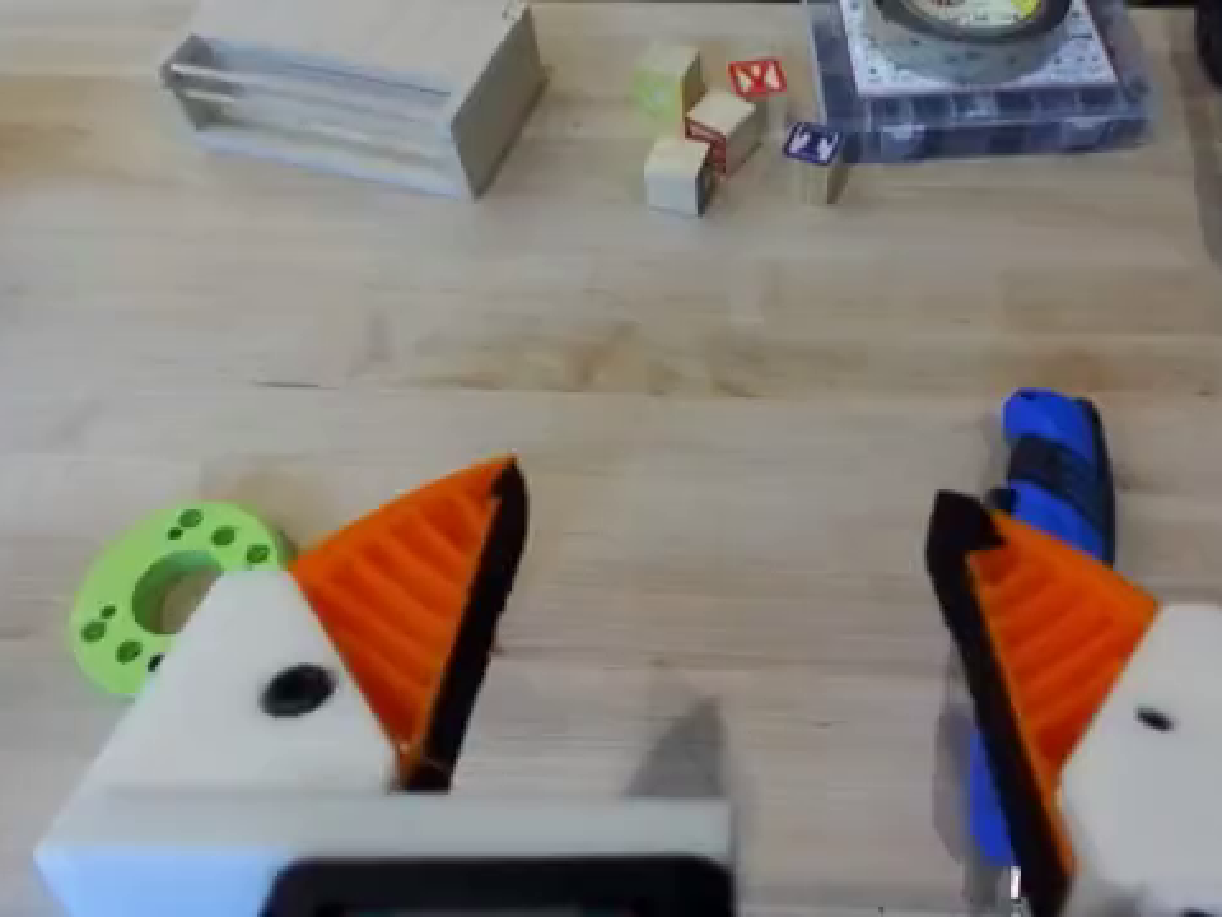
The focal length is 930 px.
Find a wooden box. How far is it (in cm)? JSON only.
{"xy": [380, 90], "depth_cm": 52.1}
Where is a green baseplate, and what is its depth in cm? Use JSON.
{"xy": [199, 536], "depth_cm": 40.6}
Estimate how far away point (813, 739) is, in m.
0.379
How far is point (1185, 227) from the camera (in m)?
0.512
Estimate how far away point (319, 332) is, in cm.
48.5
